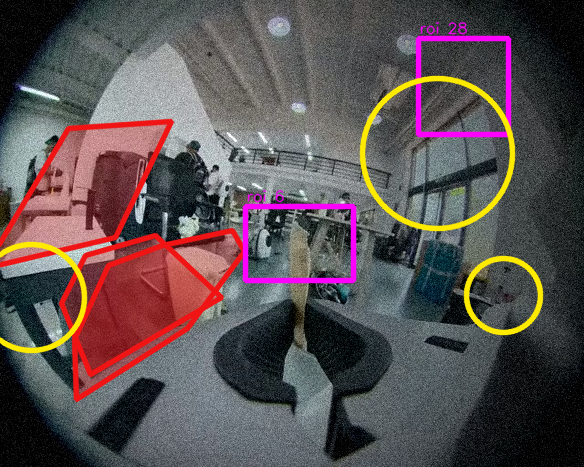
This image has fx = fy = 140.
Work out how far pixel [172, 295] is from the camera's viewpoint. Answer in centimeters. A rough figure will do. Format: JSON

{"result_cm": 51}

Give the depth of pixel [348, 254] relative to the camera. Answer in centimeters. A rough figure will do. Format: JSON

{"result_cm": 375}

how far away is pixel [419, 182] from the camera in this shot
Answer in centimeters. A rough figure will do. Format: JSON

{"result_cm": 358}

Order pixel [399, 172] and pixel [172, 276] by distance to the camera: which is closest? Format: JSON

{"result": "pixel [172, 276]"}

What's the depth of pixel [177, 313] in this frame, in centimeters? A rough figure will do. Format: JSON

{"result_cm": 53}

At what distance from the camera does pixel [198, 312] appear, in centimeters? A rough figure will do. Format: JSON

{"result_cm": 52}

